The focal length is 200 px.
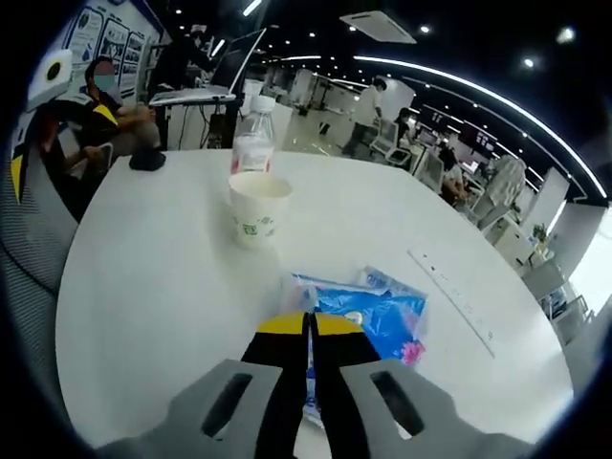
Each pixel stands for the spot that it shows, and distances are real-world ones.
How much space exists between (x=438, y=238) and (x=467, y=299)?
194 millimetres

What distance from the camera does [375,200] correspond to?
496mm

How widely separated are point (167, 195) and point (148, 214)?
0.059 meters

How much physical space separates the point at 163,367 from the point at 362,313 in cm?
18.1

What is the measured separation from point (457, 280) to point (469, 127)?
9.922 feet

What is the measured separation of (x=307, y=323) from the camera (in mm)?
99

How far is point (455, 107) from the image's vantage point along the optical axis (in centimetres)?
342.0

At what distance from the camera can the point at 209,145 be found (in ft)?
5.326

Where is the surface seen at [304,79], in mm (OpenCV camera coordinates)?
(-153, -4052, 4558)

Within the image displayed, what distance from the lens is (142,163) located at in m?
0.307

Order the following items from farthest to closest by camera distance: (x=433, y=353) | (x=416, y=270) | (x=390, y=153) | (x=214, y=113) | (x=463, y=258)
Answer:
1. (x=390, y=153)
2. (x=214, y=113)
3. (x=463, y=258)
4. (x=416, y=270)
5. (x=433, y=353)

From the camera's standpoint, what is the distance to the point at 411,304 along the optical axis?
0.160 meters

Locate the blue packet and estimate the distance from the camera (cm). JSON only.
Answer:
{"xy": [373, 316], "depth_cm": 13.9}

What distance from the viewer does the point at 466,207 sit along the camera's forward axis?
1.726 m

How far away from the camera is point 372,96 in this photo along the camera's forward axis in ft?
9.291

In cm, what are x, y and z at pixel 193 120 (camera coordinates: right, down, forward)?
(-101.2, -91.9, 137.0)

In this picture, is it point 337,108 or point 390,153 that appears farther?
point 337,108

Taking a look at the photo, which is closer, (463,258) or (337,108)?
(463,258)
